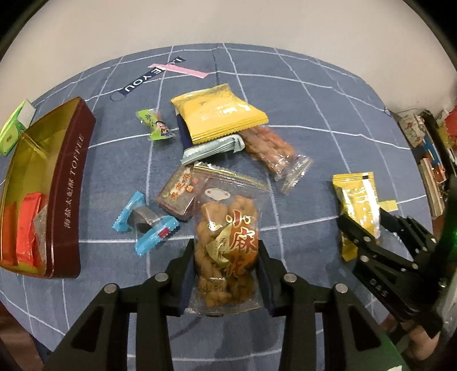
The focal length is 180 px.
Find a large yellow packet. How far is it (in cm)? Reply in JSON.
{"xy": [213, 112], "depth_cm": 14.1}
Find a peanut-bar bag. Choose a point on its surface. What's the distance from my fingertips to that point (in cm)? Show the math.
Where the fingertips would meet: pixel (225, 242), depth ≈ 13.1 cm
Peanut-bar bag: pixel (229, 204), depth ≈ 10.2 cm
Forward = object depth - fingertip depth = 10.2 - 13.1 = -2.9 cm
Right of the fingertips ≈ 0.2 cm
Down from the fingertips ≈ -3.1 cm
Distance = √(forward² + right² + down²) = √((-2.9)² + 0.2² + (-3.1)²) = 4.2 cm
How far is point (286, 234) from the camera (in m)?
0.161
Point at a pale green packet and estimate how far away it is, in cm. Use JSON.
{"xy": [150, 118], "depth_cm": 18.1}
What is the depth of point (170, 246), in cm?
14.9
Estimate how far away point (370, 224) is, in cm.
14.7
